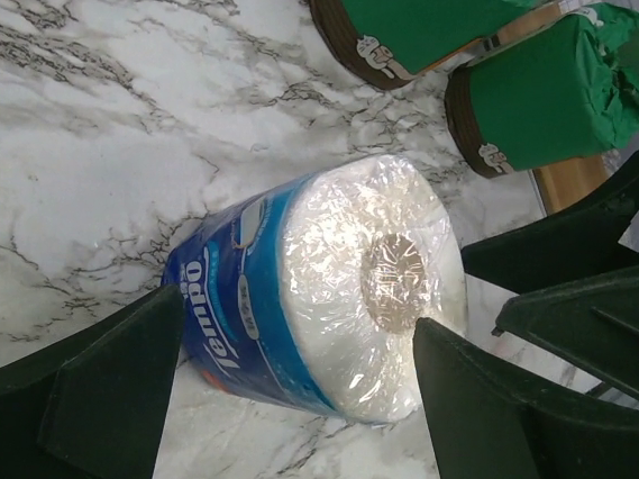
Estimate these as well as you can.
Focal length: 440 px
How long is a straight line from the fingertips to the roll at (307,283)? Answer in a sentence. The Euclidean distance from the gripper fingertips to the roll at (307,283) is 1.6 cm.
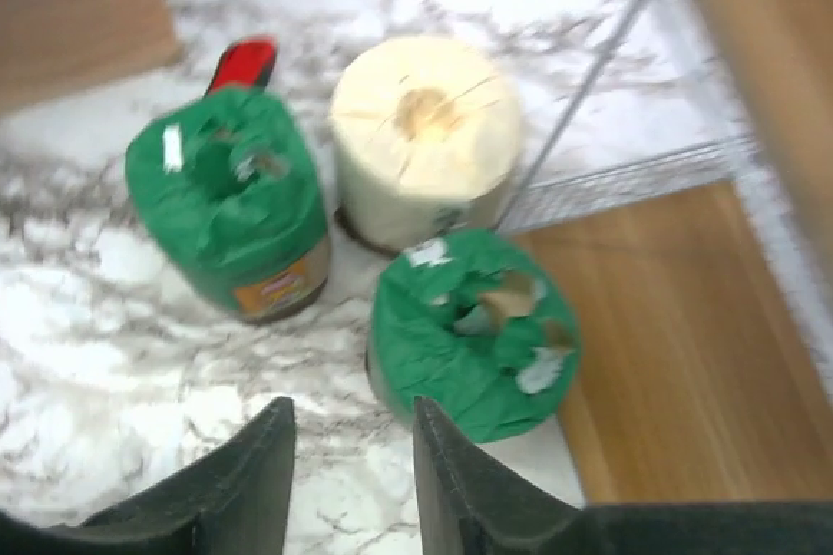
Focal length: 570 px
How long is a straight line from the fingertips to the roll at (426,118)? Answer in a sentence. The Euclidean distance from the gripper fingertips to the roll at (426,118) is 24.7 cm.
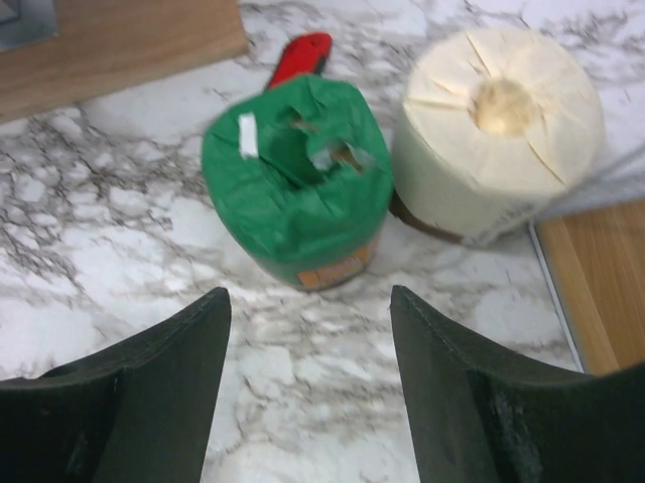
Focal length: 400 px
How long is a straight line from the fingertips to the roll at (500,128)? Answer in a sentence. The Euclidean distance from the gripper fingertips to the roll at (500,128) is 17.0 cm.
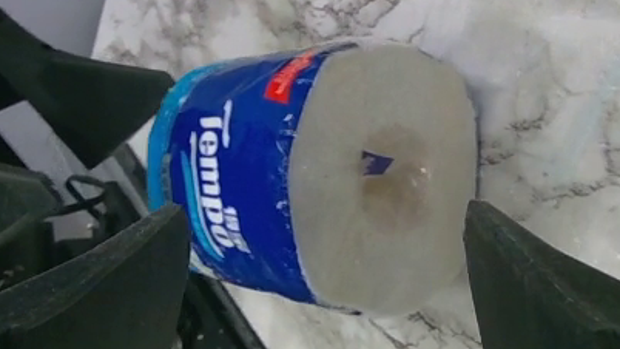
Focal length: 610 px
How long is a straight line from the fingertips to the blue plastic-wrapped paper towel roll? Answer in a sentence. The Euclidean distance from the gripper fingertips to the blue plastic-wrapped paper towel roll is 4.8 cm.
